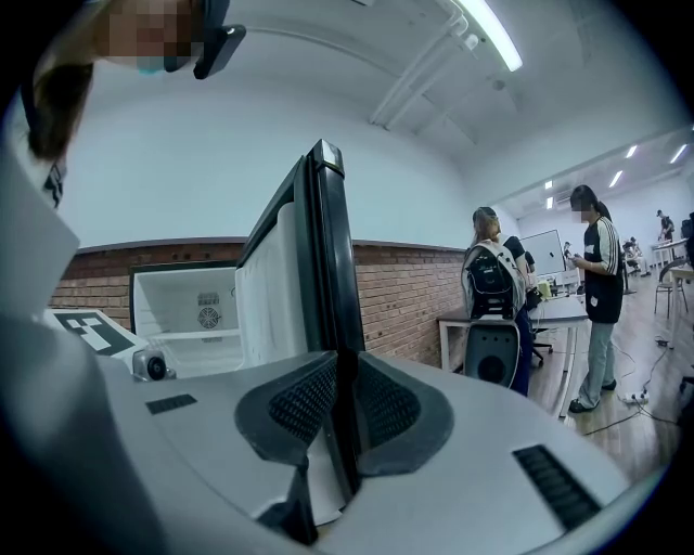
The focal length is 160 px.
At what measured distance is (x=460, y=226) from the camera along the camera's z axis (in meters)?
1.773

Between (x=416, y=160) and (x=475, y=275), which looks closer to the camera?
(x=475, y=275)

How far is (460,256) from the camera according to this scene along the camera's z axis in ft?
6.151

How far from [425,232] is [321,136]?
1.194 m

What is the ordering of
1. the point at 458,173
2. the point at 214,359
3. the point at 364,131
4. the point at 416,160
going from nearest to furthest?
the point at 214,359 → the point at 364,131 → the point at 416,160 → the point at 458,173

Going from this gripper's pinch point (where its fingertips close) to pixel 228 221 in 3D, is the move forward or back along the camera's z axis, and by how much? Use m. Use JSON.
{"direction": "forward", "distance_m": 0.595}

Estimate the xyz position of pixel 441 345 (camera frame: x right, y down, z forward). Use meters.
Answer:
(0.918, 0.716, 1.400)

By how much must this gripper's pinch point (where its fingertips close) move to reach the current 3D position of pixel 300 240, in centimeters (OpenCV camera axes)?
(-3.0, -7.8, 1.7)

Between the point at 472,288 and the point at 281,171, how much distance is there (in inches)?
50.36

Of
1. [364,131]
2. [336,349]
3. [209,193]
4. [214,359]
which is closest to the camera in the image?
[336,349]

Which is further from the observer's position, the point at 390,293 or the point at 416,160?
the point at 416,160

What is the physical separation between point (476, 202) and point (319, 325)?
303.2 centimetres

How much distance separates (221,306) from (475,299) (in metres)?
1.192

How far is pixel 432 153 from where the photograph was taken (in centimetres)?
183.6

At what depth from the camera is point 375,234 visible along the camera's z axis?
3.648 ft

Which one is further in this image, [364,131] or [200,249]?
[364,131]

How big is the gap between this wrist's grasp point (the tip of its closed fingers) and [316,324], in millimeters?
23

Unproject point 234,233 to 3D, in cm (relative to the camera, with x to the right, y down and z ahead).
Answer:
(-56.2, -19.2, 71.1)

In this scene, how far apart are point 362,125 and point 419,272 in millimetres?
1540

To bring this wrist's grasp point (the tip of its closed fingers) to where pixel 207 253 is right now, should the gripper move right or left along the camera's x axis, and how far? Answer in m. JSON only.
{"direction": "left", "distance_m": 0.758}

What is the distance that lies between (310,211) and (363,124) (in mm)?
1861

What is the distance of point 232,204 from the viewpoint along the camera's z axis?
28.31 inches

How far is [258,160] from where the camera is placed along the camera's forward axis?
80.8 centimetres

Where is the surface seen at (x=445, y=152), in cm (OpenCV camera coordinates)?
(156.5, -193.2, 206.5)

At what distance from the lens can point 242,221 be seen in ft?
2.410

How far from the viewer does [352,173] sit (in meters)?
1.115

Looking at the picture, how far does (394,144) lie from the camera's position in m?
1.449
